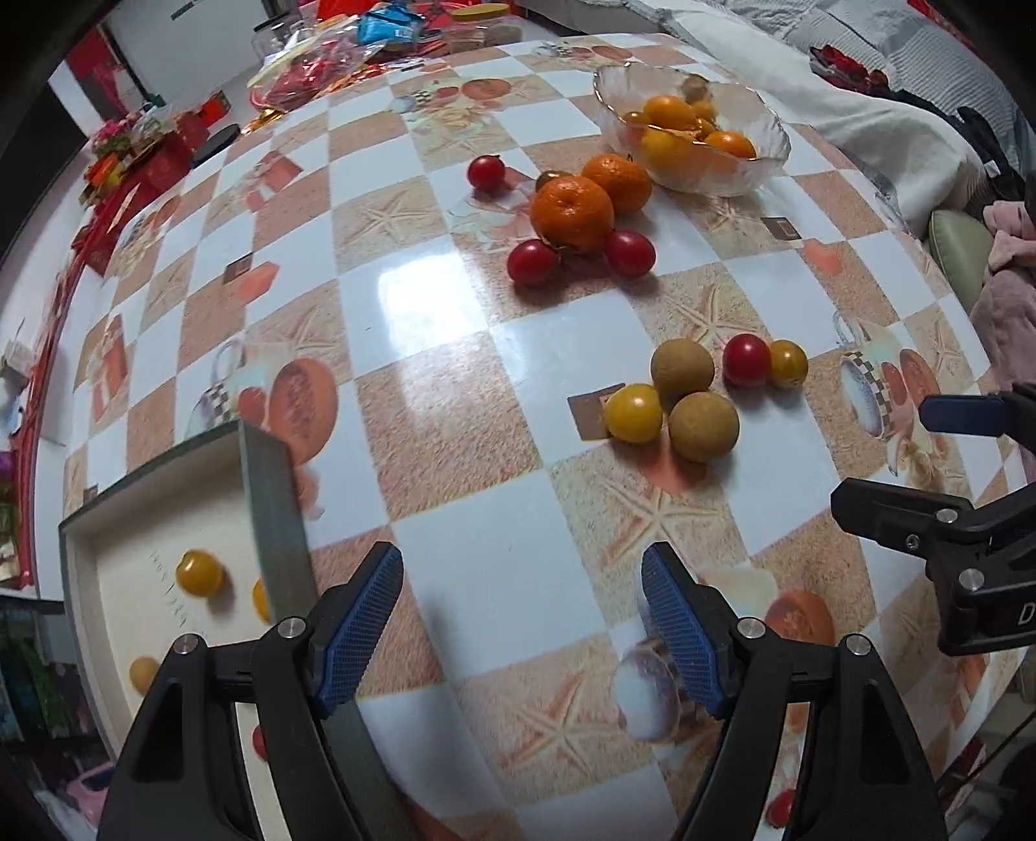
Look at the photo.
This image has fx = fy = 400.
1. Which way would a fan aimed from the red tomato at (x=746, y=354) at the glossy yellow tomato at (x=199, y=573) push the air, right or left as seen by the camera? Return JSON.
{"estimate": "left"}
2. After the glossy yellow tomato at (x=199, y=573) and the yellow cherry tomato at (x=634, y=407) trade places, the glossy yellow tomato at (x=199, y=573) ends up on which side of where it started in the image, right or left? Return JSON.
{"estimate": "right"}
